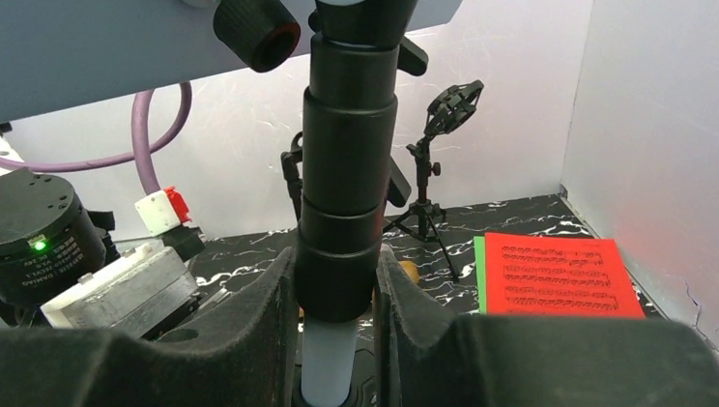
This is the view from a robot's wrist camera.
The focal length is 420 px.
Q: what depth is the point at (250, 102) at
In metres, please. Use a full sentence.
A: Looking through the camera, the point at (250, 102) is about 0.701 m away.
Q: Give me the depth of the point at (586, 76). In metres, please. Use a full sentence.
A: Along the camera's viewing axis, the point at (586, 76) is 0.721 m out.
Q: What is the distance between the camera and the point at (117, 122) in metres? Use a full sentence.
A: Measured from the camera, the point at (117, 122) is 0.699 m away.
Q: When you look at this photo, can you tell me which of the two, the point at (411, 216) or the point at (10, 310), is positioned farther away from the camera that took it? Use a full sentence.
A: From the camera's viewpoint, the farther of the point at (411, 216) and the point at (10, 310) is the point at (411, 216).
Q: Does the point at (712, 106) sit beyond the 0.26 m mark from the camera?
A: yes
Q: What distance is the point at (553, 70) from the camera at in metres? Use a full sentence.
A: The distance between the lens and the point at (553, 70) is 0.727 m.
